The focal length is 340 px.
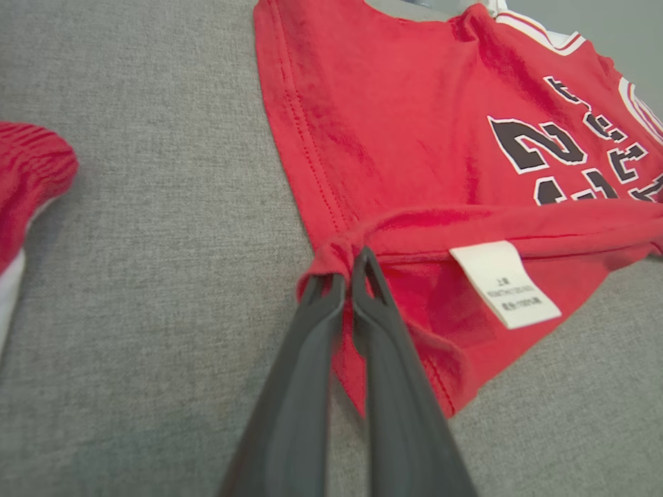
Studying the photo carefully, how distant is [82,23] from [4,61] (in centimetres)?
3.8

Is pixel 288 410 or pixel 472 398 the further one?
pixel 472 398

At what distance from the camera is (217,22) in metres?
0.174

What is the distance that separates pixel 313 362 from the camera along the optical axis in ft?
0.216

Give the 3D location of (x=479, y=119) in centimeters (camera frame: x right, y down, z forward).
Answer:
(9.0, -7.9, 20.0)

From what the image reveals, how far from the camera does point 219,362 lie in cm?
10.6

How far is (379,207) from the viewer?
143 mm

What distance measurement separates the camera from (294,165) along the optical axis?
0.144 m

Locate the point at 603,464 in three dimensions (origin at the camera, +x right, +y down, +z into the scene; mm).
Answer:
(116, 92, 137)

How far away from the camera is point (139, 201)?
0.118m

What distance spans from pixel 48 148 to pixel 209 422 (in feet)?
0.304

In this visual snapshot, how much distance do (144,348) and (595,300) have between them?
207 millimetres

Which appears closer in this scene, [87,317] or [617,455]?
[87,317]

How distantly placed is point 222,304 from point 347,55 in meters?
0.147

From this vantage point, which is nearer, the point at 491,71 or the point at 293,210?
the point at 293,210

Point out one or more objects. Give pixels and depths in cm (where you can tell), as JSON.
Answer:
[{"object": "garment", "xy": [378, 138], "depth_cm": 16.4}, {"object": "white care label", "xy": [505, 282]}]

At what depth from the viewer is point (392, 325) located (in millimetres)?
74

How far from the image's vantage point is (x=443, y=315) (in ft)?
0.456
